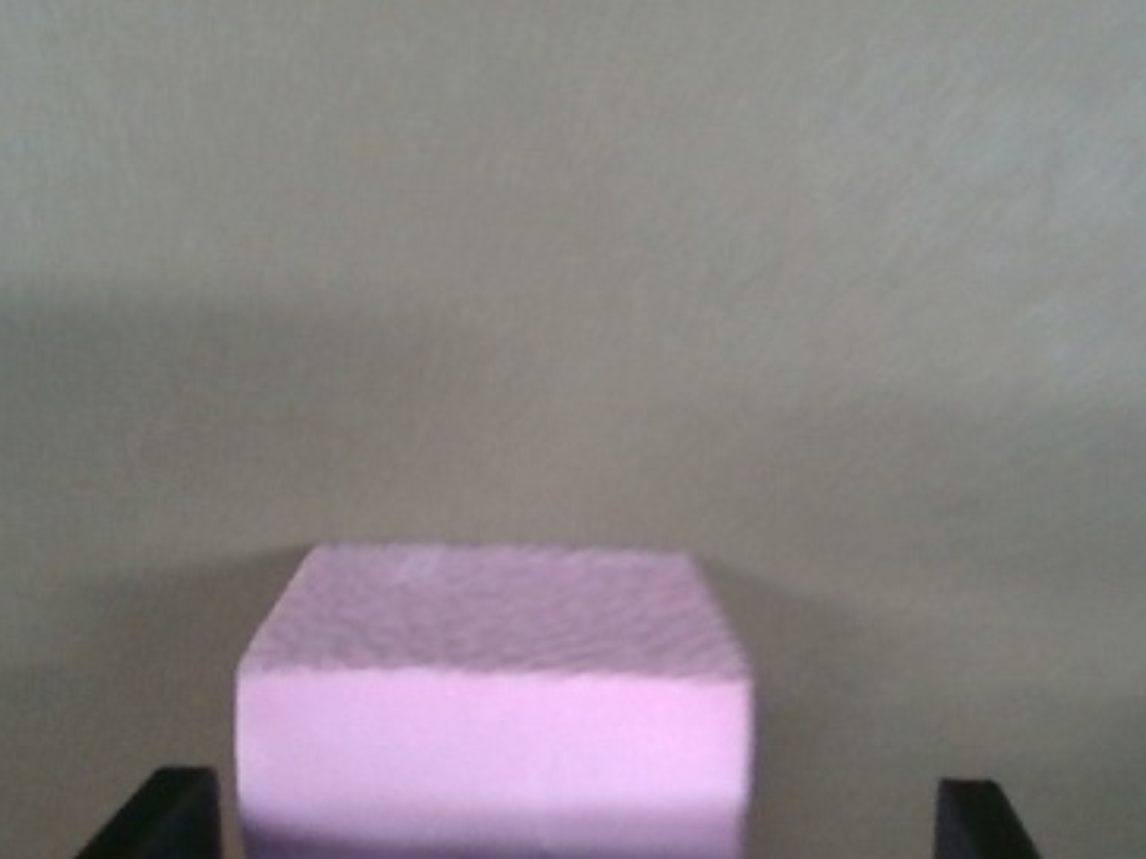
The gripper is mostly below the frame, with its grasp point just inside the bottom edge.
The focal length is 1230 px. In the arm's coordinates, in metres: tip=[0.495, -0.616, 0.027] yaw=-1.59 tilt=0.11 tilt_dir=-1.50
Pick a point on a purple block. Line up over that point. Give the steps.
Purple block: pixel (497, 737)
Spot straight below the gripper: (580, 842)
Gap right in the picture ≈ -0.009 m
Gap up in the picture ≈ 0.026 m
Picture right, in the arm's axes = (cos(yaw), sin(yaw)) = (cos(-1.59), sin(-1.59)) = (-0.019, -1.000)
Picture up, in the arm's axes = (-sin(yaw), cos(yaw)) = (1.000, -0.019)
Move = gap right × picture right + gap up × picture up = -0.009 × (-0.019, -1.000) + 0.026 × (1.000, -0.019) = (0.026, 0.009) m
Target = tip + move = (0.495, -0.616) + (0.026, 0.009) = (0.521, -0.607) m
Distance to move = √(0.026² + 0.009²) = 0.028 m
Lined up before the move (within 0.02 m)? 0.028 ≥ 0.02, so no
